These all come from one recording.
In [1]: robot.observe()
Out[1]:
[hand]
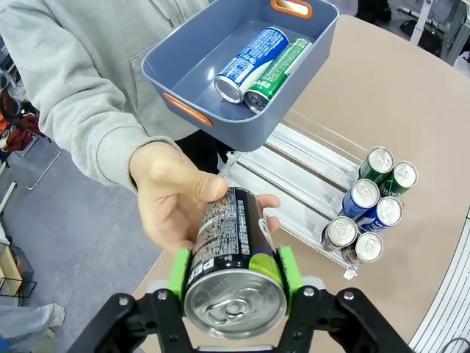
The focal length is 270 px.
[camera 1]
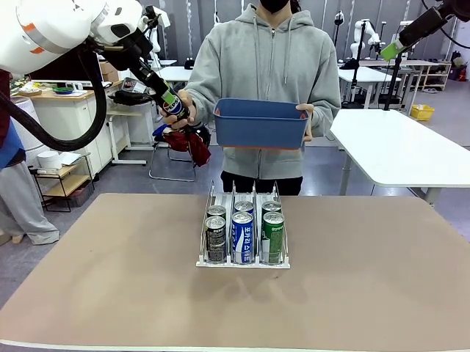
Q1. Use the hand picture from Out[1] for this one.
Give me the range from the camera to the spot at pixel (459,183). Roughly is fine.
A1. 51 cm

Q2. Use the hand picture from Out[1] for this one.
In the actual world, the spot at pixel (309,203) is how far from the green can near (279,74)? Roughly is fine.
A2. 32 cm

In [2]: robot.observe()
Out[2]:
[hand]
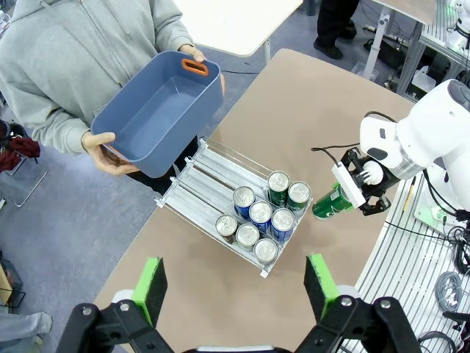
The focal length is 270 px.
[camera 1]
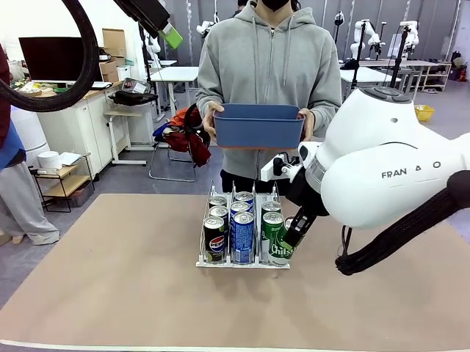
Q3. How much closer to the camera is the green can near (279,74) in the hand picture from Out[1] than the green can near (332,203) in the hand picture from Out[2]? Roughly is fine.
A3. 21 cm

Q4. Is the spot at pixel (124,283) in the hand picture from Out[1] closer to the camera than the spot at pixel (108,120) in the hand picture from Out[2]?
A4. nope

